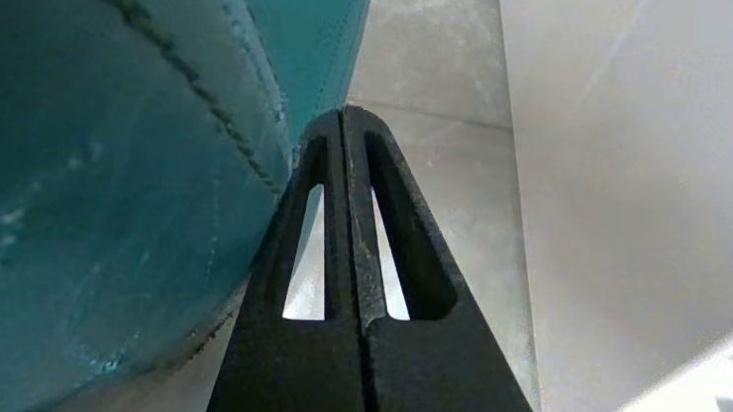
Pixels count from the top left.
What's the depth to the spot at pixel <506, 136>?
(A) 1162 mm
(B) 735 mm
A
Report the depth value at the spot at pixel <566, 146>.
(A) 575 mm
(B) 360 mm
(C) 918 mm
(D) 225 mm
C
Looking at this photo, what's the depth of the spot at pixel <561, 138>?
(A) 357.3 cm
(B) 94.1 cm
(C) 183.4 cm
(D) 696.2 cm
B
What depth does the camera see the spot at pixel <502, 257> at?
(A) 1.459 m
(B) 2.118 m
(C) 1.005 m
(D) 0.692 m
C
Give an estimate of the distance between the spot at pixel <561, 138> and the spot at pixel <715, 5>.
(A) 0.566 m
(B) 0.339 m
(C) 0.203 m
B
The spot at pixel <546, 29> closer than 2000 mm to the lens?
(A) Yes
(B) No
A
